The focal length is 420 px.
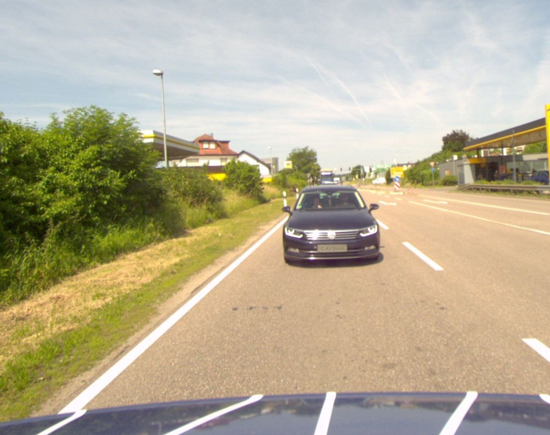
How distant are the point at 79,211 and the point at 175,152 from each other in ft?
121

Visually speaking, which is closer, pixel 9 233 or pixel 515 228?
pixel 9 233

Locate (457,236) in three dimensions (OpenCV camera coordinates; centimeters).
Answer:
(513, 53, 1105)

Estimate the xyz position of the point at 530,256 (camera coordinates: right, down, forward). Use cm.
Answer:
(510, 79, 770)

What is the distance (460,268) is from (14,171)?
9738mm

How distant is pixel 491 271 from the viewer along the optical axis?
692cm

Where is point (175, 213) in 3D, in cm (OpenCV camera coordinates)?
(-358, -20, 1659)

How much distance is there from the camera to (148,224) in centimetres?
1354

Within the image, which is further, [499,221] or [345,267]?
[499,221]

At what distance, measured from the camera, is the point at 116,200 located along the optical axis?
12.2 m

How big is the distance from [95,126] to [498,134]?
39.7 meters

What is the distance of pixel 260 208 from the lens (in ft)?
92.4

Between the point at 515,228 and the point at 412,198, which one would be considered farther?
the point at 412,198

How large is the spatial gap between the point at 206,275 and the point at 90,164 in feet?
18.4

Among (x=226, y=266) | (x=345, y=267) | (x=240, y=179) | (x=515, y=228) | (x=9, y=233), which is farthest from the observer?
(x=240, y=179)

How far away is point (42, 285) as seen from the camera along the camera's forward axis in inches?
320

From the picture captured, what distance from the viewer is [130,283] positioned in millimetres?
7968

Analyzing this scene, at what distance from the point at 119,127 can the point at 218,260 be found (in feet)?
17.5

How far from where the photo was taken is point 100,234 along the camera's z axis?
11.7 meters

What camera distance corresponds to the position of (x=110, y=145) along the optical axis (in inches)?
464

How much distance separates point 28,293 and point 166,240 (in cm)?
602

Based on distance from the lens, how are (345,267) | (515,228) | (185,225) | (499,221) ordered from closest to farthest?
(345,267) → (515,228) → (499,221) → (185,225)

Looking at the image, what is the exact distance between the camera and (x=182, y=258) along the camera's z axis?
1019 cm
